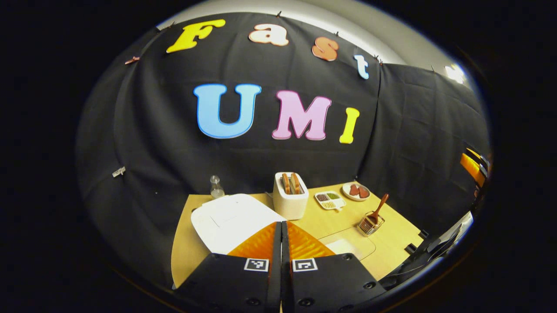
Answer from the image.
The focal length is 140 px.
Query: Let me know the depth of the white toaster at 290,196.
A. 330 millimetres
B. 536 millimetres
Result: B.
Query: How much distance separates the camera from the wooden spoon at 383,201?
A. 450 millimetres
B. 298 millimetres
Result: A.
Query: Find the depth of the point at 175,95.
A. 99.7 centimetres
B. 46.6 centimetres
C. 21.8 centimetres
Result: B.
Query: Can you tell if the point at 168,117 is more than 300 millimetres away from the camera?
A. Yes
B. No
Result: A.
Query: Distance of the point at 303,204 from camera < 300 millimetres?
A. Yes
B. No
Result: B.
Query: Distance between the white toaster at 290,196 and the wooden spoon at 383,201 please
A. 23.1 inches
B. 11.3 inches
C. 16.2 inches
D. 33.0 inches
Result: C.
